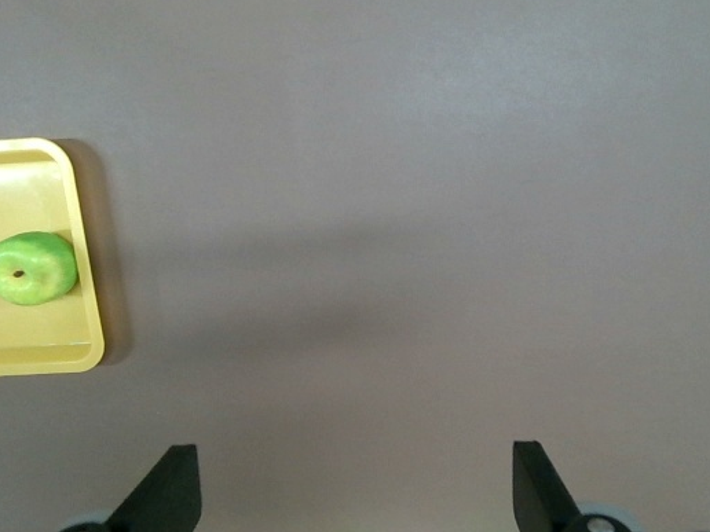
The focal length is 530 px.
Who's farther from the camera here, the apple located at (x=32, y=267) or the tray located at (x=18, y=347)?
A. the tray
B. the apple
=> A
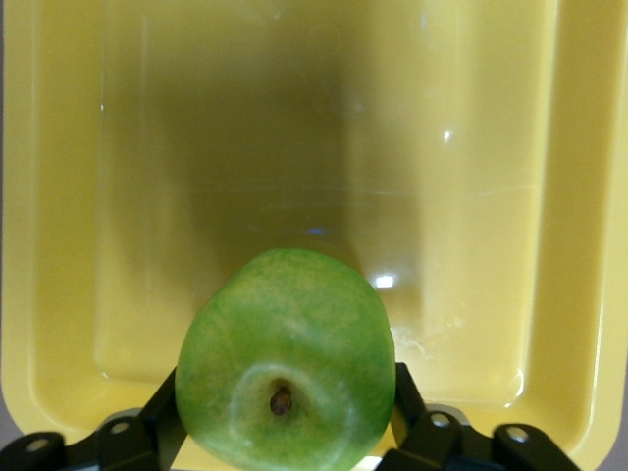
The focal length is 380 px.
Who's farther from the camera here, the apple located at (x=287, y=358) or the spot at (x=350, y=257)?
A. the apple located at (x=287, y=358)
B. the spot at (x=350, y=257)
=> B
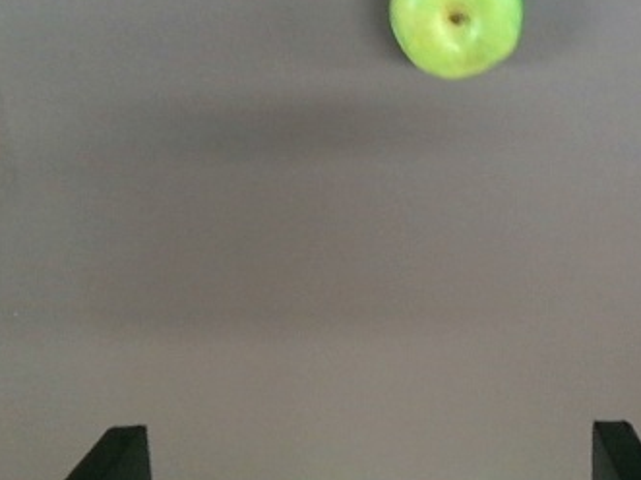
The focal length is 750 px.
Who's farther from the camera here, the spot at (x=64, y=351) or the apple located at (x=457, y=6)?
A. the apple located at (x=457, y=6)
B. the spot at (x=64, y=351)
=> B
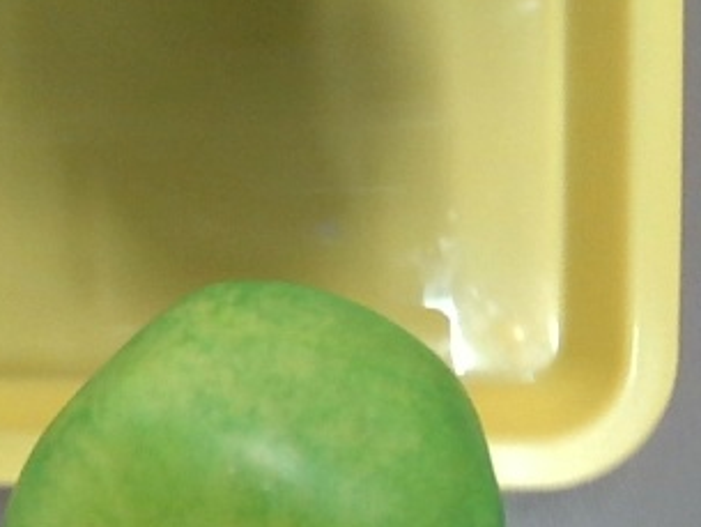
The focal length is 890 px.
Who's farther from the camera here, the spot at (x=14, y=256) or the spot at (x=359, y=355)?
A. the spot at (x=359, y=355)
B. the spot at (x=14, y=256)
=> B
